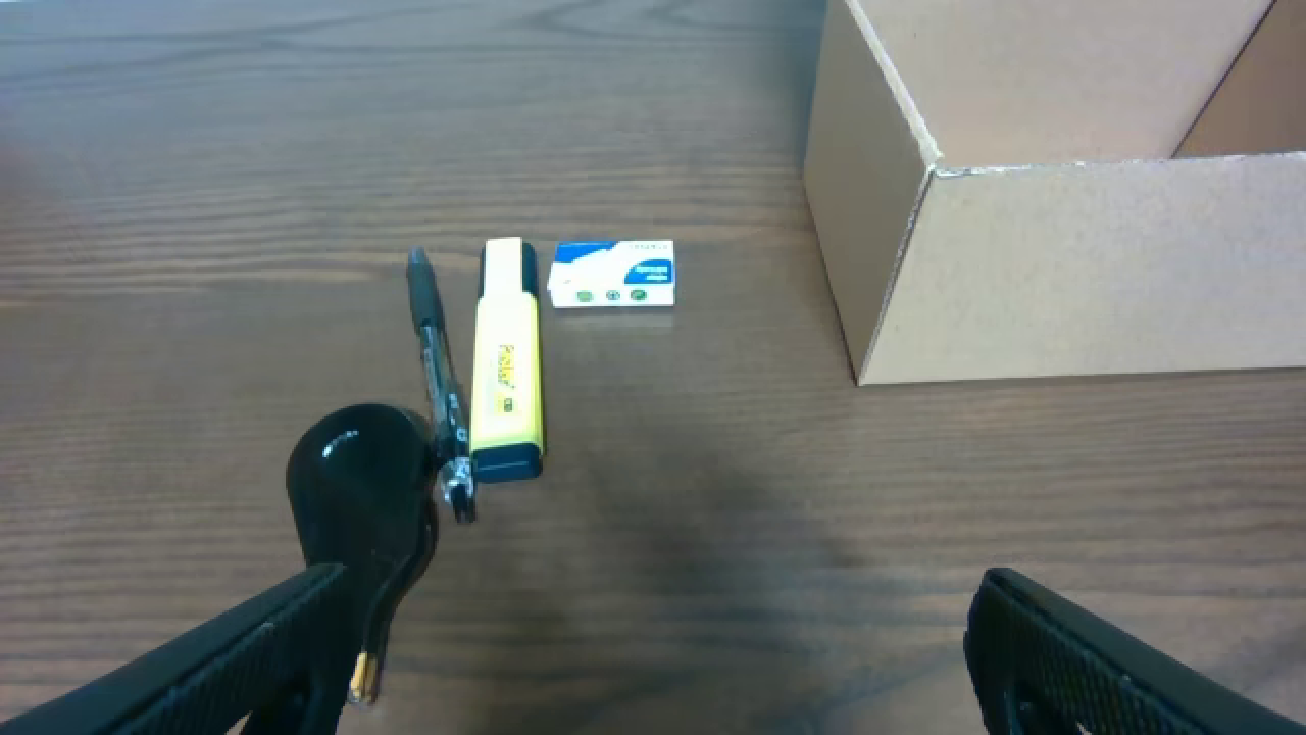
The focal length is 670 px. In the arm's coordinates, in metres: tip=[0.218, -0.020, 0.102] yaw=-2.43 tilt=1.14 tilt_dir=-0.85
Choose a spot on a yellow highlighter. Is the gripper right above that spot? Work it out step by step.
Yellow highlighter: at (505, 368)
Where the gripper would land: below the picture
Offset right in the picture: about -0.059 m
Offset up in the picture: about 0.123 m
Picture right, in the arm's axes = (cos(yaw), sin(yaw)) = (cos(-2.43), sin(-2.43)) = (-0.757, -0.653)
Picture up, in the arm's axes = (-sin(yaw), cos(yaw)) = (0.653, -0.757)
Move = offset right * picture right + offset up * picture up = -0.059 * (-0.757, -0.653) + 0.123 * (0.653, -0.757) = (0.125, -0.055) m
Goal = tip + move = (0.218, -0.020) + (0.125, -0.055) = (0.343, -0.075) m
Length of the move = sqrt(0.125^2 + (-0.055)^2) = 0.137 m
Lined up (within 0.02 m)? 0.137 >= 0.02, so no
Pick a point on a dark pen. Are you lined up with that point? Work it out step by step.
Dark pen: at (456, 482)
Where the gripper would land: below the picture
Offset right in the picture: about -0.070 m
Offset up in the picture: about 0.078 m
Picture right, in the arm's axes = (cos(yaw), sin(yaw)) = (cos(-2.43), sin(-2.43)) = (-0.757, -0.653)
Picture up, in the arm's axes = (-sin(yaw), cos(yaw)) = (0.653, -0.757)
Move = offset right * picture right + offset up * picture up = -0.070 * (-0.757, -0.653) + 0.078 * (0.653, -0.757) = (0.104, -0.013) m
Goal = tip + move = (0.218, -0.020) + (0.104, -0.013) = (0.322, -0.033) m
Length of the move = sqrt(0.104^2 + (-0.013)^2) = 0.105 m
Lined up (within 0.02 m)? 0.105 >= 0.02, so no
